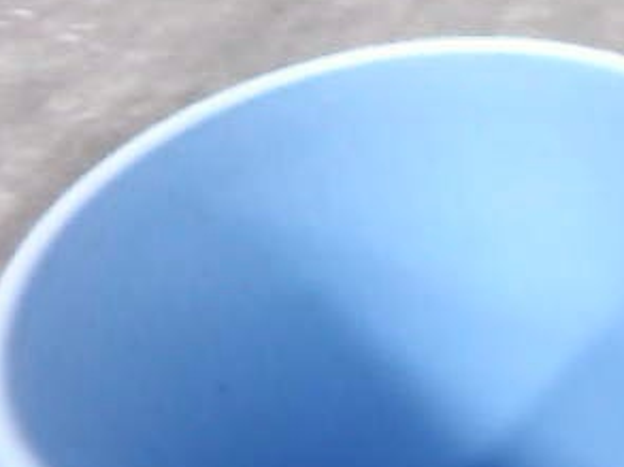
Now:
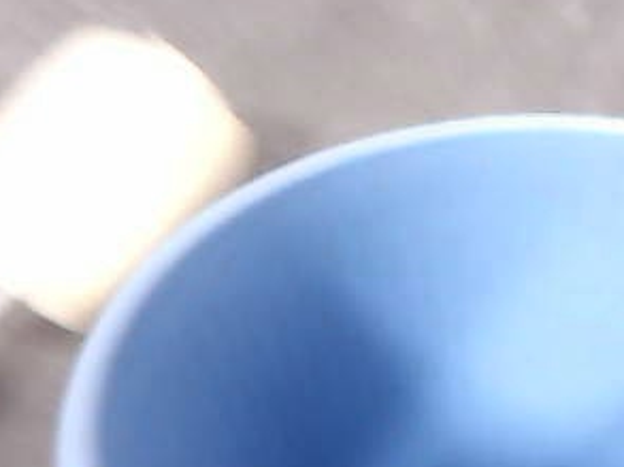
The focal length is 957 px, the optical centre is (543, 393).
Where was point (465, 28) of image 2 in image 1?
[388, 5]
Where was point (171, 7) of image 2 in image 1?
[113, 16]
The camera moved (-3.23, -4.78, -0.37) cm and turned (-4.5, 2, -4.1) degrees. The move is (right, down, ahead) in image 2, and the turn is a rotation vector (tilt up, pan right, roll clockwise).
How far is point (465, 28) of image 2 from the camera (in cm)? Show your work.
Match in image 1: (388, 5)
Lens distortion: small
Corrected for the turn = (388, 5) rotated by (4.5, -2, 4.1) degrees = (379, -100)
Parallax in y = -100 - 28 = -128 px
Pixels from centre = -100 - 393 = -493 px
Depth = (focal length * move down - pixels from centre * move ahead) / parallax = (957 * (-4.78) - (-493) * (-0.37)) / (-128) = (-4574.46 - 182.41) / (-128) = -4756.87 / (-128) = 37.2 cm
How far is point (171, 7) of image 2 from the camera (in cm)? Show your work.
Match in image 1: (113, 16)
Lens distortion: small
Corrected for the turn = (113, 16) rotated by (4.5, -2, 4.1) degrees = (88, -114)
Parallax in y = -114 - 7 = -121 px
Pixels from centre = -114 - 393 = -507 px
Depth = (focal length * move down - pixels from centre * move ahead) / parallax = (957 * (-4.78) - (-507) * (-0.37)) / (-121) = (-4574.46 - 187.59) / (-121) = -4762.05 / (-121) = 39.4 cm
